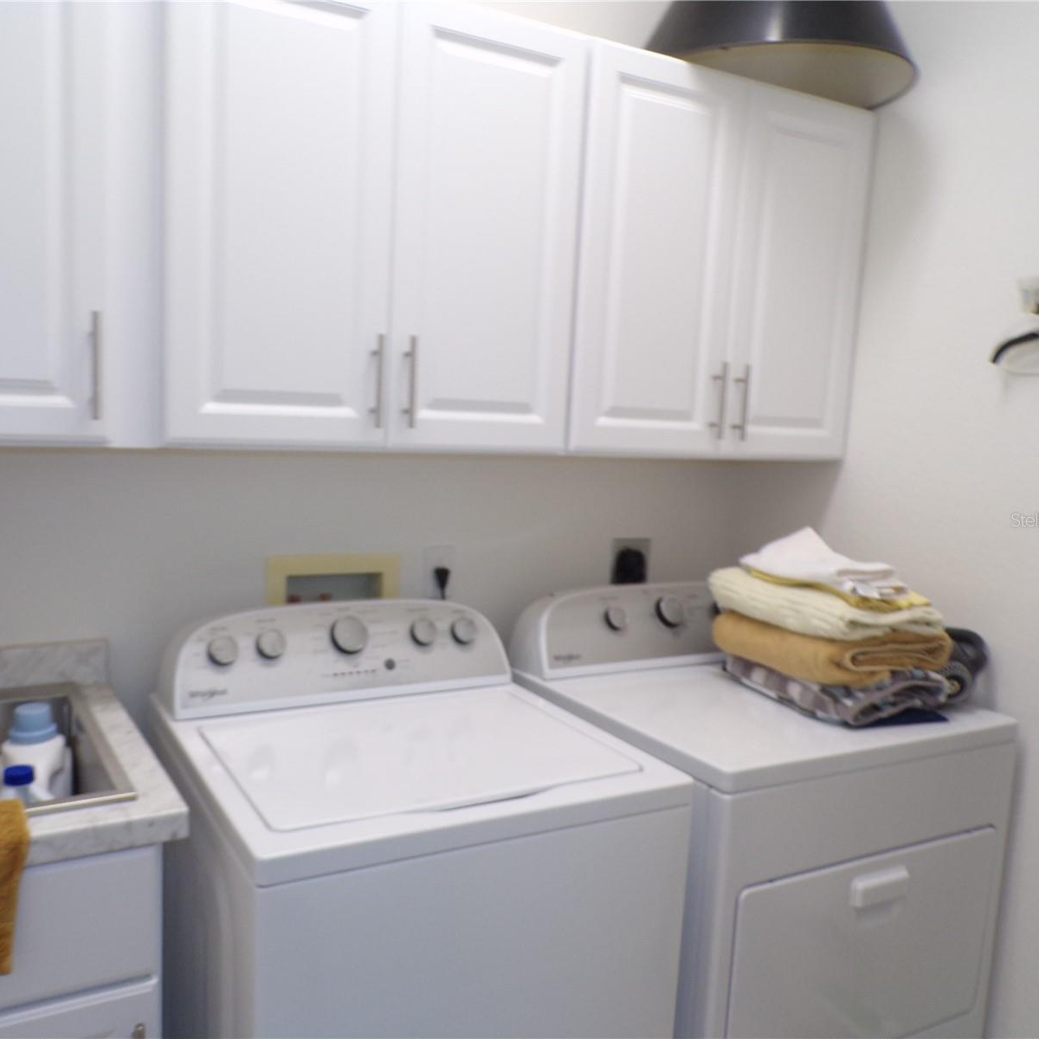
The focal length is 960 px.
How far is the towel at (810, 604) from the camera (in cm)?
194.1
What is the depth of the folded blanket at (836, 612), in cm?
194.1
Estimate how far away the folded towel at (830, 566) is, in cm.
190.2
